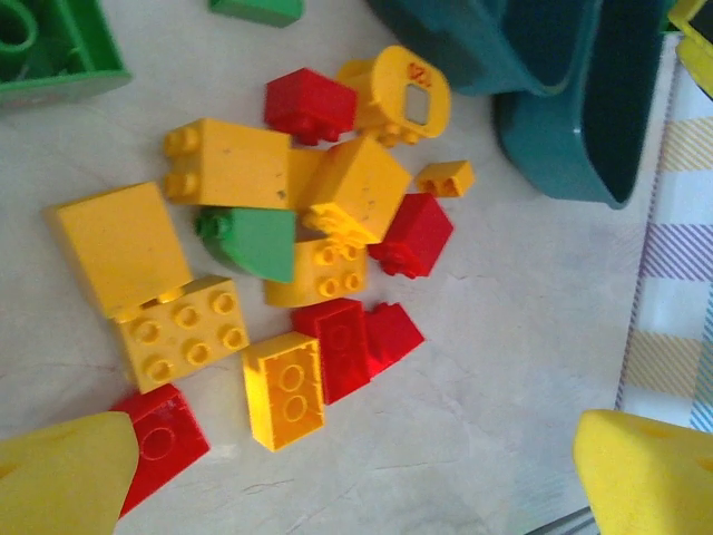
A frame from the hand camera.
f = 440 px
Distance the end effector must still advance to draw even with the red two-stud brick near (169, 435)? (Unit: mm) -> 57 mm along the approach axis.
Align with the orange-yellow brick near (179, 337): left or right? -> Confirmed: left.
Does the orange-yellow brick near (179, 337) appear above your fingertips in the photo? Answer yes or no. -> Yes.
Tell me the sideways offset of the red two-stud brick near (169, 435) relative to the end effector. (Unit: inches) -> Probably 2.8 in left.
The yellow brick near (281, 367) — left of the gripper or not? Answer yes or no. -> yes
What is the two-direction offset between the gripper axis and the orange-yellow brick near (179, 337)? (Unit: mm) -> Move the gripper 68 mm left and 27 mm down.
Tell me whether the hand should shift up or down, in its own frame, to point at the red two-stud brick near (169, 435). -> In the end effector's frame, the vertical direction toward the red two-stud brick near (169, 435) is down.
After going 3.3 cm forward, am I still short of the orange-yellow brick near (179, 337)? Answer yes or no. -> yes
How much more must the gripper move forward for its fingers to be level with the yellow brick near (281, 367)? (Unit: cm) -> About 9.6 cm.
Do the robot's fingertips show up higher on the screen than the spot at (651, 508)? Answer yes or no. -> Yes.
